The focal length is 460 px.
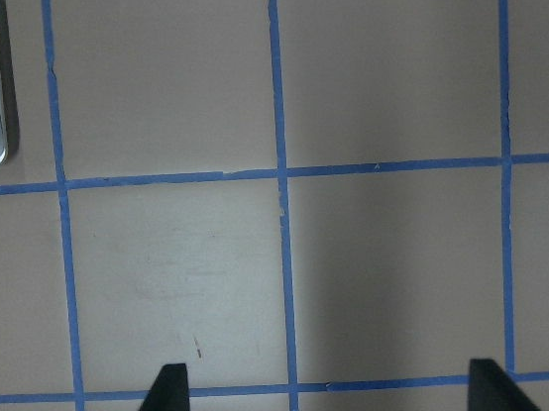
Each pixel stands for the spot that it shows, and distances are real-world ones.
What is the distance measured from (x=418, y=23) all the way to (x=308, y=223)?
24.0 centimetres

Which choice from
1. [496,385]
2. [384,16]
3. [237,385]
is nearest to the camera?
[496,385]

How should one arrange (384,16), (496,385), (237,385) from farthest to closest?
(237,385), (384,16), (496,385)

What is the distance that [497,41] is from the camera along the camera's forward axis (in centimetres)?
47.2

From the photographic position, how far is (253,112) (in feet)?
1.61

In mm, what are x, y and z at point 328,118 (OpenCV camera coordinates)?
(58, -93, 487)

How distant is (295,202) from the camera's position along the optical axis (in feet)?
1.62

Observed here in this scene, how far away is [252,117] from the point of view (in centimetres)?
49.1

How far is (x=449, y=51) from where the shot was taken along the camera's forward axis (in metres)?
0.47

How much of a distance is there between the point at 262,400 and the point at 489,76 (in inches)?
16.87

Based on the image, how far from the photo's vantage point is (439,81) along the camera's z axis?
478 millimetres

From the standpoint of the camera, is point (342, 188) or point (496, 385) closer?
point (496, 385)

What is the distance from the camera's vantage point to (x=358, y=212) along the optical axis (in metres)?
0.49

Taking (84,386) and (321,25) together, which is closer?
(321,25)

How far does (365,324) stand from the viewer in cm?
49.9

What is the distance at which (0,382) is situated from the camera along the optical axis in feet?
1.72

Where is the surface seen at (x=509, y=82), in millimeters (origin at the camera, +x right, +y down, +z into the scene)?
(248, -130, 474)

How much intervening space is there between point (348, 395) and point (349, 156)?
0.26 meters

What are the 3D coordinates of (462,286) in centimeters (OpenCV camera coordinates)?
(20.4, 8.8, 49.1)

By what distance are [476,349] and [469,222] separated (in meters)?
0.14

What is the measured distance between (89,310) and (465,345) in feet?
1.36

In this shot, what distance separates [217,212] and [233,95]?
0.13 m
